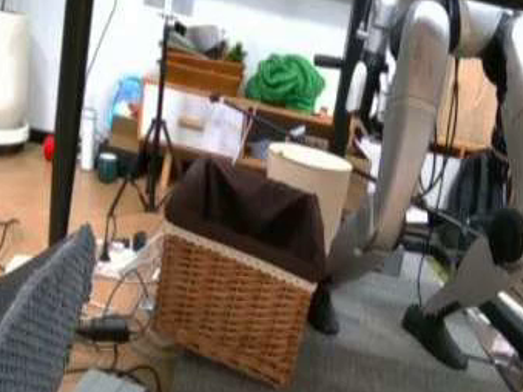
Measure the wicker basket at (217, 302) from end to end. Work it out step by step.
Actual span: about 28.7 cm
Endpoints: (161, 280), (301, 336)
Span in pixels = sqrt((301 - 161)^2 + (336 - 280)^2) = 151 px
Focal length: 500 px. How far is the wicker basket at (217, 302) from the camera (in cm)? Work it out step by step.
Distance = focal length * actual span / span in pixels = 500 * 28.7 / 151 = 95.0 cm
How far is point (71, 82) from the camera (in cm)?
92.7
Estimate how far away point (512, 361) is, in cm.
135.9
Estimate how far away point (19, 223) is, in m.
1.722
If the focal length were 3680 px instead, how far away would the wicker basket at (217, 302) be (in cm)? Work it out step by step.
Distance = focal length * actual span / span in pixels = 3680 * 28.7 / 151 = 699.4 cm
